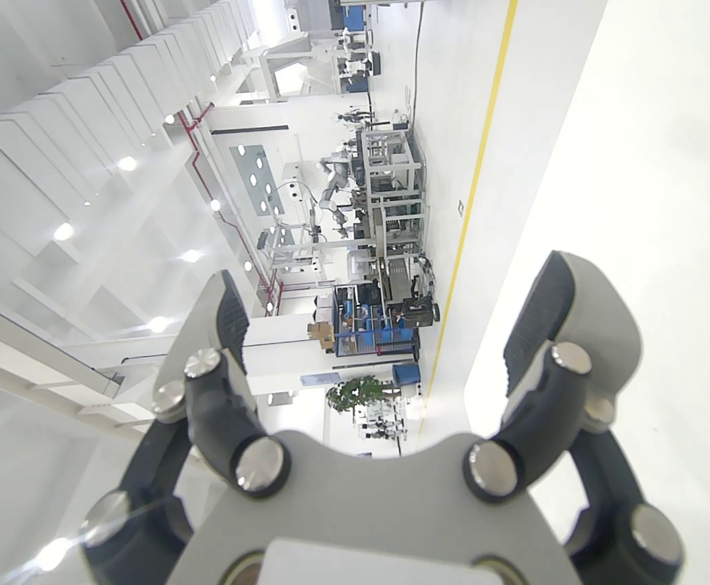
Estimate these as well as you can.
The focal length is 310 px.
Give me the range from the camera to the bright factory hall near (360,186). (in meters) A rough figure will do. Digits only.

4.0

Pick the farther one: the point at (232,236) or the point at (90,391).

point at (232,236)

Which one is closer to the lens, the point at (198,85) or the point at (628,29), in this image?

point at (628,29)

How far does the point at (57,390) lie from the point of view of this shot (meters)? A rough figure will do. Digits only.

4.8

